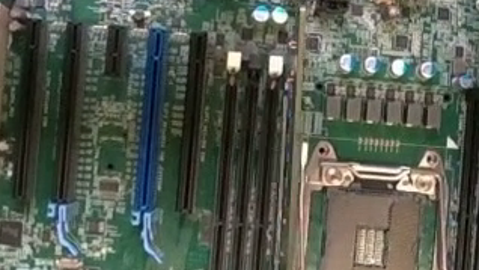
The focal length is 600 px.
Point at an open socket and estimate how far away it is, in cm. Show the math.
Position in the image: (374, 239)
Edge pixels: (300, 237), (447, 248)
Size in the image = sqrt((447 - 300)**2 + (248 - 237)**2) = 147 px
Actual size ~ 7.5 cm
Depth = focal length * actual size / size in the image = 600 * 7.5 / 147 = 30.6 cm
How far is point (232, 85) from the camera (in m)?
0.298
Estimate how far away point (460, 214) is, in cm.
30.2
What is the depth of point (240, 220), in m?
0.300
